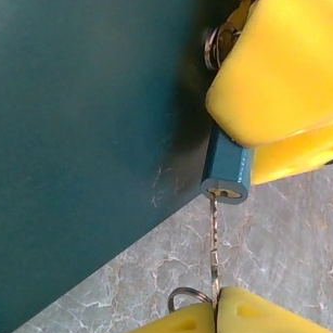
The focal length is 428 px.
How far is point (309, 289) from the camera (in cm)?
30.1
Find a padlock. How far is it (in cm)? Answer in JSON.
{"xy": [227, 176], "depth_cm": 9.4}
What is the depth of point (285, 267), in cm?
29.4
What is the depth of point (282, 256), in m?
0.297
